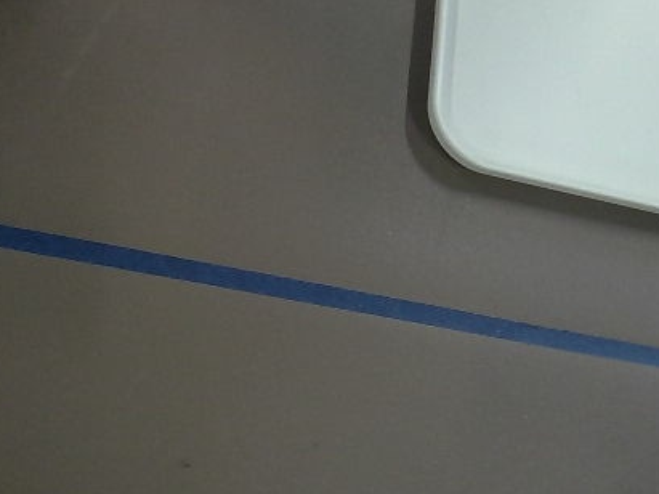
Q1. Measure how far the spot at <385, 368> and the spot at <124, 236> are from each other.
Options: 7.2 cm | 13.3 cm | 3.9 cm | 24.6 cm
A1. 13.3 cm

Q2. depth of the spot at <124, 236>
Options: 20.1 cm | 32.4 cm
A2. 32.4 cm

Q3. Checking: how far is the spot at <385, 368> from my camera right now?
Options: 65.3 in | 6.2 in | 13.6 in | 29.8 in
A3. 13.6 in

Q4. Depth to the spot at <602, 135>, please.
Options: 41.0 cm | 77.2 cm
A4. 41.0 cm

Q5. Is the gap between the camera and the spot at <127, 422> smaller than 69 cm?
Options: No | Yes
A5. Yes

